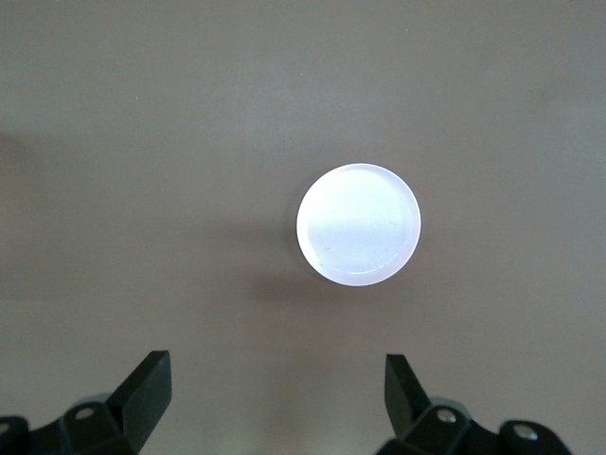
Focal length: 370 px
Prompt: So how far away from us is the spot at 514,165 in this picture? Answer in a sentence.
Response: Measured from the camera, the spot at 514,165 is 21.7 inches away.

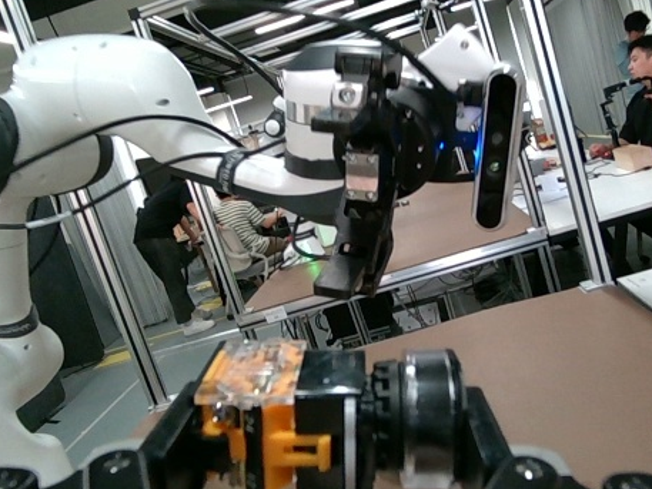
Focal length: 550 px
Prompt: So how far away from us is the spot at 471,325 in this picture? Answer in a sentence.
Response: Measured from the camera, the spot at 471,325 is 51.9 inches away.

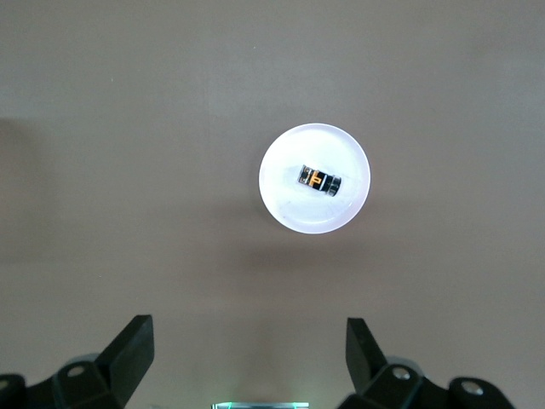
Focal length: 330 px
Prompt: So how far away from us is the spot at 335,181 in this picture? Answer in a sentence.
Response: Measured from the camera, the spot at 335,181 is 21.2 inches away.

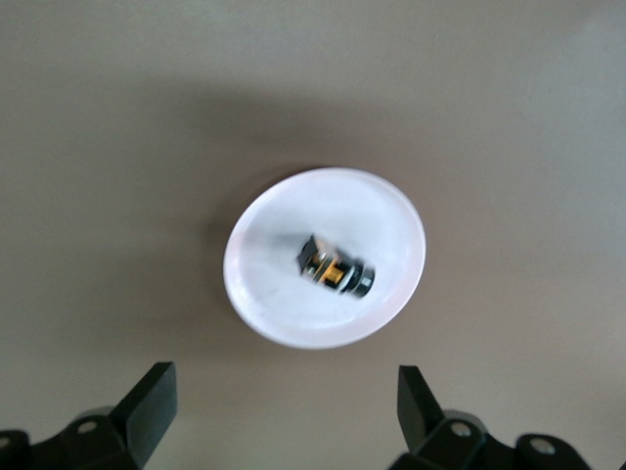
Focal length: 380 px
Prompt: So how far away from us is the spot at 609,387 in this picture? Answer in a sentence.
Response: Measured from the camera, the spot at 609,387 is 20.5 inches away.

